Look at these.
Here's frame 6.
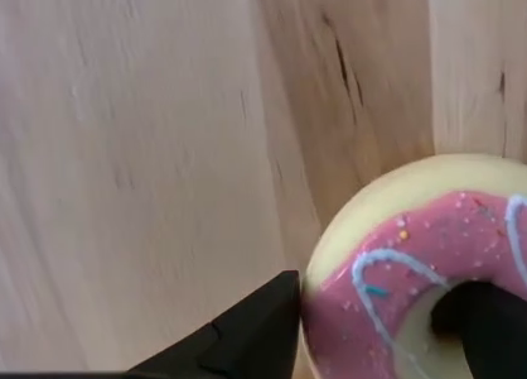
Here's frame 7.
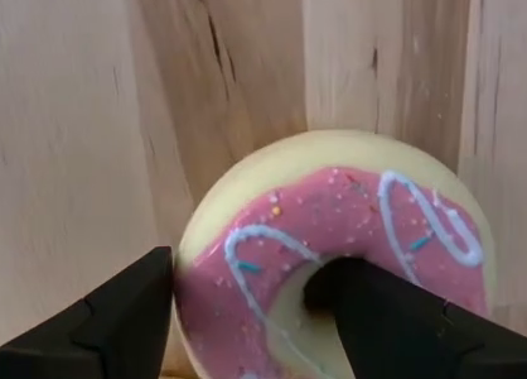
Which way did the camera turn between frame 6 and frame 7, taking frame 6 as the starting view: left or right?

right

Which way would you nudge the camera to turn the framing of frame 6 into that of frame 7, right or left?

right

